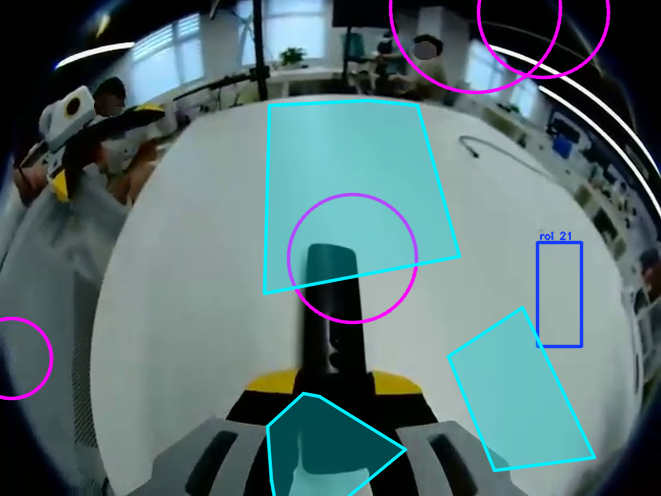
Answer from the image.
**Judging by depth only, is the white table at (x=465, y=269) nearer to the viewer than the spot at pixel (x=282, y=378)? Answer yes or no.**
No.

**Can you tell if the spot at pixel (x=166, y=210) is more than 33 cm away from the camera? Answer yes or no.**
No.

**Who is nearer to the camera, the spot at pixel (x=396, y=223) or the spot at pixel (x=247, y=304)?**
The spot at pixel (x=247, y=304).

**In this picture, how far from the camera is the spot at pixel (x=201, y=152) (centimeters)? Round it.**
~30 cm.

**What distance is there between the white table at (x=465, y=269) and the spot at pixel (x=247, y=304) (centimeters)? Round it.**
~19 cm.

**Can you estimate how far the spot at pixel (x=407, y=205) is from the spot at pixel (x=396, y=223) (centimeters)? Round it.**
~4 cm.

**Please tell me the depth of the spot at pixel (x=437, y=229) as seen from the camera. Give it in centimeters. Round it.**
~20 cm.

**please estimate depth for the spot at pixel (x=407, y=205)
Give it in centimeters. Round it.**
~22 cm.

